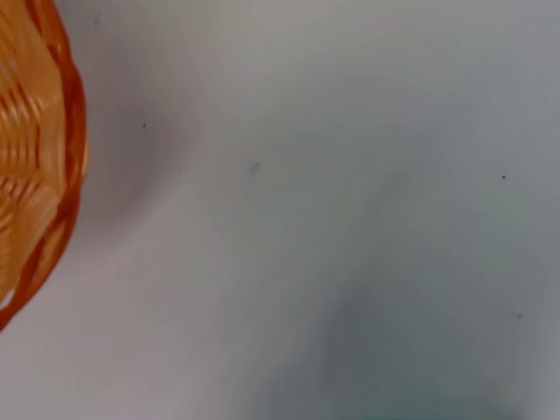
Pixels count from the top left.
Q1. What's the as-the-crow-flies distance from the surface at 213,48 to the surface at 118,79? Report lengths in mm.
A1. Around 20 mm

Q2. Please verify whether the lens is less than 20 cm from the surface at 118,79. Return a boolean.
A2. True

